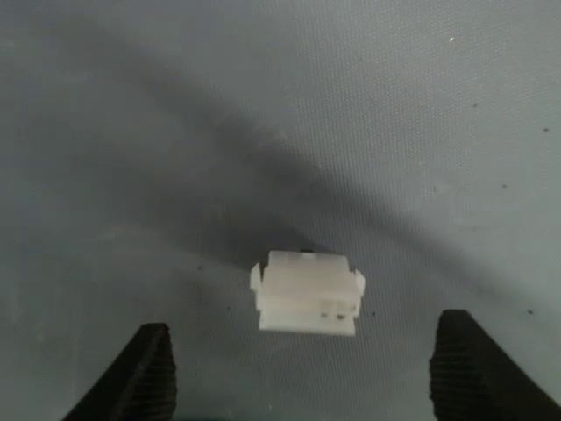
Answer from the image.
(1) how wide would u say the white terminal is
Give it in m.
Solution: 0.030 m
(2) I'd like the distance from the camera to the white terminal. Give it in m.
Solution: 0.129 m
